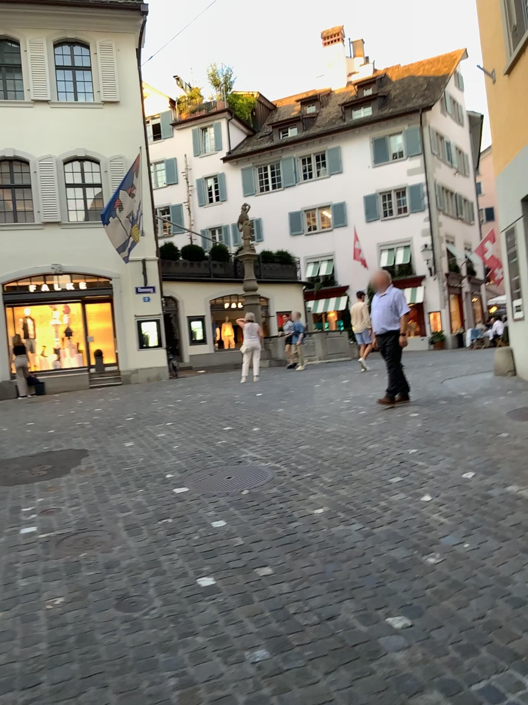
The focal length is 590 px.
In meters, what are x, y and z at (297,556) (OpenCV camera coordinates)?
(0.18, 1.14, 3.16)

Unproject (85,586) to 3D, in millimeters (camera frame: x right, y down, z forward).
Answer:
(-888, 1208, 2936)

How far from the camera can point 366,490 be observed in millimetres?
4141

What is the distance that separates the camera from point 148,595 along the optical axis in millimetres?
2818

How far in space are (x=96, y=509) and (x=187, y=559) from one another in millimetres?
1196

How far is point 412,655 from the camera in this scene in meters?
2.27

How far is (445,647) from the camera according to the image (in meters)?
2.31

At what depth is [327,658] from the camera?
2.29 meters

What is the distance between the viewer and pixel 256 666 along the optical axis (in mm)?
2254

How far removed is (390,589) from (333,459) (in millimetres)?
2204

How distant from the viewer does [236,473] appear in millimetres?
4789

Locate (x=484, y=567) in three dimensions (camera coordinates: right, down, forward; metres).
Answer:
(1.10, 1.10, 2.92)

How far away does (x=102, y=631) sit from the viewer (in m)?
2.53

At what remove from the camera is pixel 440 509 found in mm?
3688
